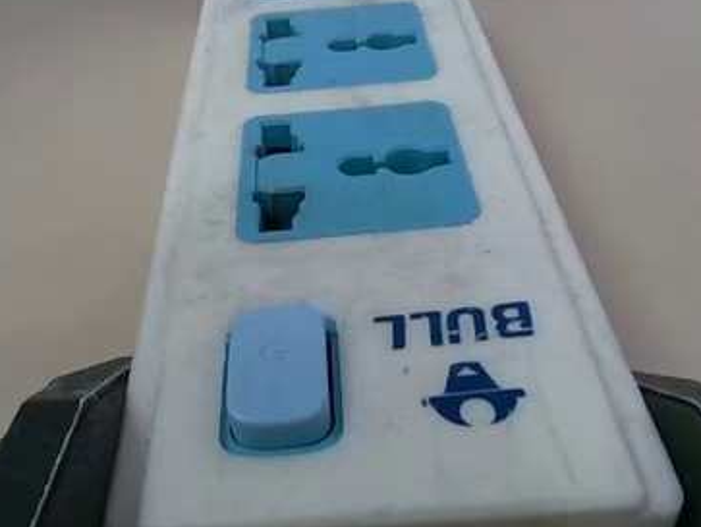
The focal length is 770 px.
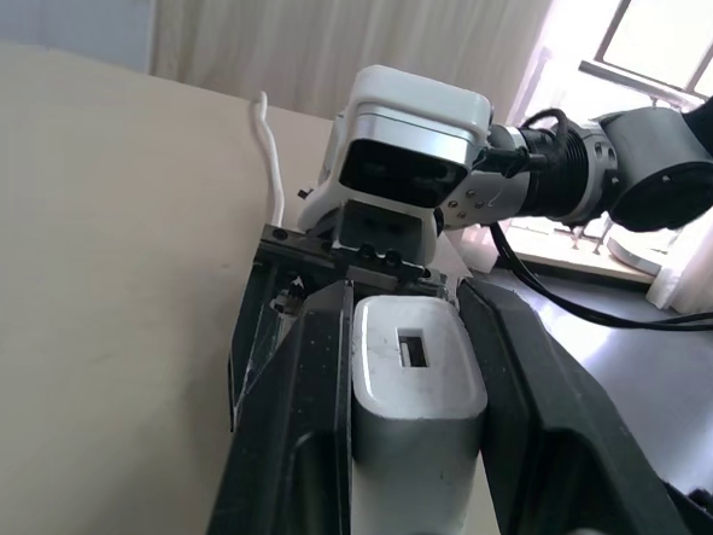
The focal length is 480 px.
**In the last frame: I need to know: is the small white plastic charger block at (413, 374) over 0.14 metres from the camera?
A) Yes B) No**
B

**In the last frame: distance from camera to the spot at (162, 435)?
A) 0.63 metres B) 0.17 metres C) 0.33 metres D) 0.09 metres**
B

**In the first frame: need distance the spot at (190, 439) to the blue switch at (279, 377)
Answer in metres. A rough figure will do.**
0.01 metres.

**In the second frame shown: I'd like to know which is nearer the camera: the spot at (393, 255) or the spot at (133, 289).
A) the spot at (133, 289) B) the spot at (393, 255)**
B

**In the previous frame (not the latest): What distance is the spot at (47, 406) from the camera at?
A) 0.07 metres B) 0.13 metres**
A

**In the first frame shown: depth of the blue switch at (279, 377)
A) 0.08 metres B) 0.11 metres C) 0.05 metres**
A

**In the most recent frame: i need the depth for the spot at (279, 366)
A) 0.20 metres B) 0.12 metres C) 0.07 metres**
C

